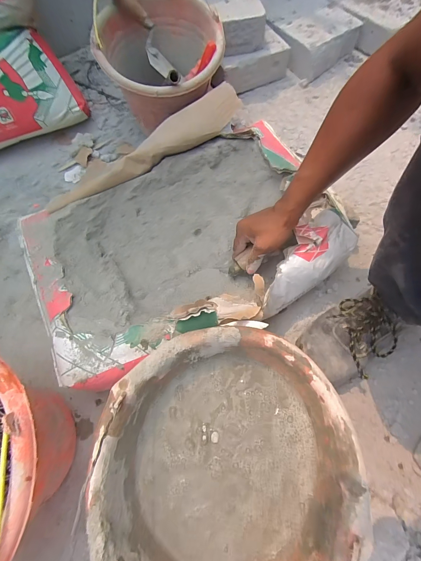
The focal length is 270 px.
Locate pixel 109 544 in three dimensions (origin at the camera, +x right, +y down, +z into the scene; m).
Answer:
(-0.098, 0.257, 0.262)

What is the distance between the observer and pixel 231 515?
31.8cm

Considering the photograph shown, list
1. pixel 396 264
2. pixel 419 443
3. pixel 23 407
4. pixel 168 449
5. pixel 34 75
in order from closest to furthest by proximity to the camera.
pixel 396 264 → pixel 23 407 → pixel 168 449 → pixel 419 443 → pixel 34 75

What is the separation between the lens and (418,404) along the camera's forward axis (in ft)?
1.500

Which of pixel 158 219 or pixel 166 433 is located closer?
pixel 166 433

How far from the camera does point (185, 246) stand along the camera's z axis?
1.952ft

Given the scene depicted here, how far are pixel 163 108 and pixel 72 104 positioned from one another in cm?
28.5

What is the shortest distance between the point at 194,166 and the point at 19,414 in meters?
0.504

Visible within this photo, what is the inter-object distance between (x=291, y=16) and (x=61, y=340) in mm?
1054

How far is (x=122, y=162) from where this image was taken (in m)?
0.511

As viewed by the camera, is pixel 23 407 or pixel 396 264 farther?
pixel 23 407

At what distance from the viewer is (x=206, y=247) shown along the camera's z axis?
55.9 cm

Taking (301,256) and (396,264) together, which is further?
(301,256)

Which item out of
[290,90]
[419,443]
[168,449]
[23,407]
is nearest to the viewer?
[23,407]

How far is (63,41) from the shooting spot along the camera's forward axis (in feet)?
2.882

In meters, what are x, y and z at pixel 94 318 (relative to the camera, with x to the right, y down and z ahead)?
(-0.190, 0.062, 0.443)

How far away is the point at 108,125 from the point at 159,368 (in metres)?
0.736

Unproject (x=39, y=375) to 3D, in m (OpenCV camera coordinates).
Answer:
(-0.321, 0.178, 0.508)

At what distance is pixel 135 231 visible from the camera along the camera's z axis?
58.6 cm

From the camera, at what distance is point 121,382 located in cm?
31.8

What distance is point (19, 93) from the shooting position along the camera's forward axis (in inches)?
24.90

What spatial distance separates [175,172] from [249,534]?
1.936 ft

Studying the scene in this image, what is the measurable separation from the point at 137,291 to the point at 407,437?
0.526m
